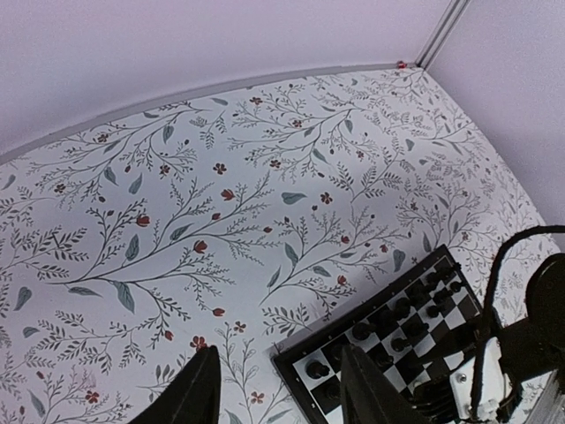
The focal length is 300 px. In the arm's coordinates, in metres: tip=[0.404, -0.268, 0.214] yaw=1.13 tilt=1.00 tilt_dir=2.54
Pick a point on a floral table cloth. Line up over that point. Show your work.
Floral table cloth: pixel (175, 229)
Spot straight below the gripper: (232, 364)
Offset right in the image ≈ -0.072 m
Offset up in the image ≈ 0.142 m
Image right, in the arm's axes = (cos(yaw), sin(yaw)) = (cos(1.13), sin(1.13)) = (0.427, 0.904)
Image up, in the arm's axes = (-sin(yaw), cos(yaw)) = (-0.904, 0.427)
Move = offset right × image right + offset up × image up = -0.072 × (0.427, 0.904) + 0.142 × (-0.904, 0.427) = (-0.159, -0.004) m
Goal = tip + move = (0.404, -0.268) + (-0.159, -0.004) = (0.245, -0.272) m
Distance to move = √((-0.159)² + (-0.004)²) = 0.159 m
Lined up to begin with (within 0.02 m)? 0.159 ≥ 0.02, so no
